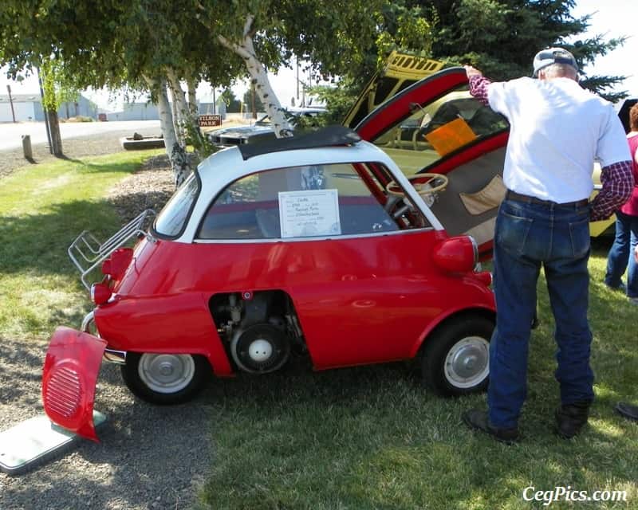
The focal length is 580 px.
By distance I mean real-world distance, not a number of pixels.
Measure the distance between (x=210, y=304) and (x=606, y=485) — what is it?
2359mm

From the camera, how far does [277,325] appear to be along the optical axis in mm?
3578

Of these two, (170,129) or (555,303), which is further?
(170,129)

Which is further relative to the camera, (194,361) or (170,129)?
(170,129)

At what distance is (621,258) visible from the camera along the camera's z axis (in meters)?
5.74

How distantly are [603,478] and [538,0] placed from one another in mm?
9724

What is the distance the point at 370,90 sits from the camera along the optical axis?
18.8 ft

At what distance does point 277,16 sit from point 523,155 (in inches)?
188

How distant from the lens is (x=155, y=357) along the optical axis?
11.7 ft

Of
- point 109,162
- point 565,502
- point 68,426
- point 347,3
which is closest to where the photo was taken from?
point 565,502

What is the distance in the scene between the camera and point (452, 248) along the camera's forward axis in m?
3.46

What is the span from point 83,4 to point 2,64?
1903 mm

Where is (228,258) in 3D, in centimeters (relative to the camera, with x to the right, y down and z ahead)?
(-53, 2, 341)

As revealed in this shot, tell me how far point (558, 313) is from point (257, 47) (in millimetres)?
6367

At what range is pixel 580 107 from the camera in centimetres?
283

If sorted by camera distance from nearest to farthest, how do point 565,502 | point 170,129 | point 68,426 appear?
point 565,502 < point 68,426 < point 170,129

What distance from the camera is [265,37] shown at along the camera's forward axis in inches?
312

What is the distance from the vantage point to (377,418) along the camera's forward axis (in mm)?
3539

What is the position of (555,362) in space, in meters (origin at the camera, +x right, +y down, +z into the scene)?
(1.74, 0.80, 4.28)

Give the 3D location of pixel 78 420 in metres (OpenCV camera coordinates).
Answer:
(-1.37, 0.94, 3.29)

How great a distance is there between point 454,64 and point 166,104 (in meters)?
4.68

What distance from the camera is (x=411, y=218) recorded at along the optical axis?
3.80 metres

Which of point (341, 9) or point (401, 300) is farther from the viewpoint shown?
point (341, 9)
